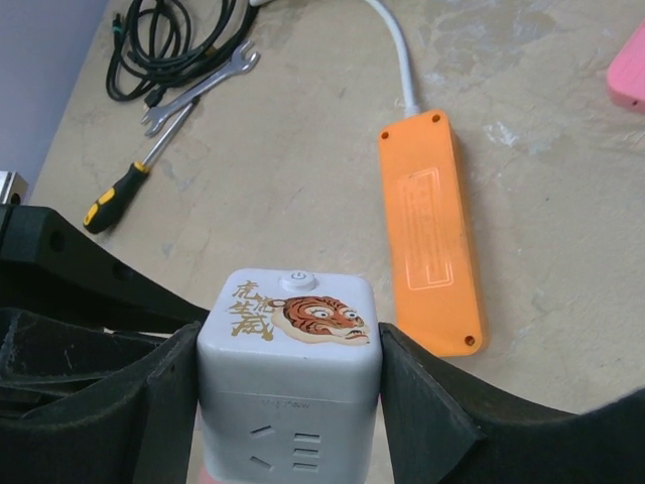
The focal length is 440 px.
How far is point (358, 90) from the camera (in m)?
0.365
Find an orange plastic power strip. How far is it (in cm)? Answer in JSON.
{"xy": [434, 271], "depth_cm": 26.8}
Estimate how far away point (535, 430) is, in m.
0.047
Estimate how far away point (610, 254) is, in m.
0.246
